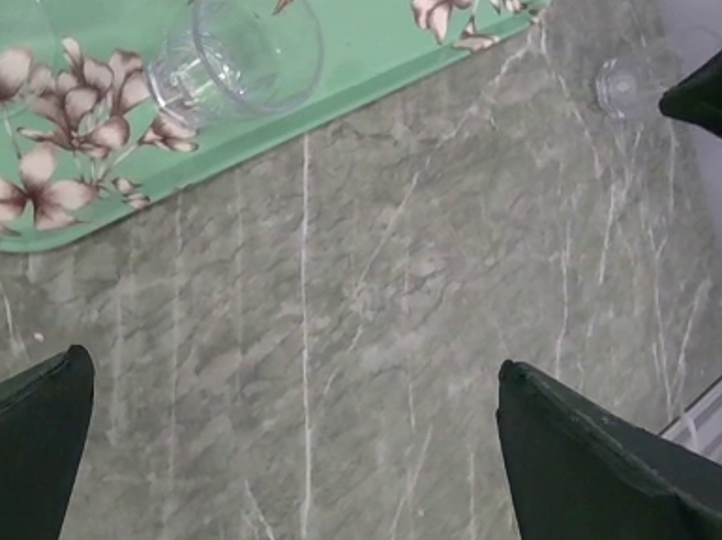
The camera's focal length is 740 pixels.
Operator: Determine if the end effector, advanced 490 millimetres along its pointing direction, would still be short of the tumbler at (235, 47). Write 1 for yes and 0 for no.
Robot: 0
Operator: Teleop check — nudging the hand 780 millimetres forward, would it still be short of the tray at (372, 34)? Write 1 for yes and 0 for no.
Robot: 0
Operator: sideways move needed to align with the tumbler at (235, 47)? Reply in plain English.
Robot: I need to move sideways to line up with the tumbler at (235, 47), and the move is 41 millimetres to the left.
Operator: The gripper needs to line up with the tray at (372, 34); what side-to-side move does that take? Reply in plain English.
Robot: The horizontal offset in the image from the tool tip to the tray at (372, 34) is 32 millimetres to the right.
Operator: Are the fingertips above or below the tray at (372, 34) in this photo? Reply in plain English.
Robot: In the photo, the fingertips are below the tray at (372, 34).
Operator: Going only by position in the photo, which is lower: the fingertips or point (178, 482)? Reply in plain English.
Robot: Point (178, 482) is lower in the photo.
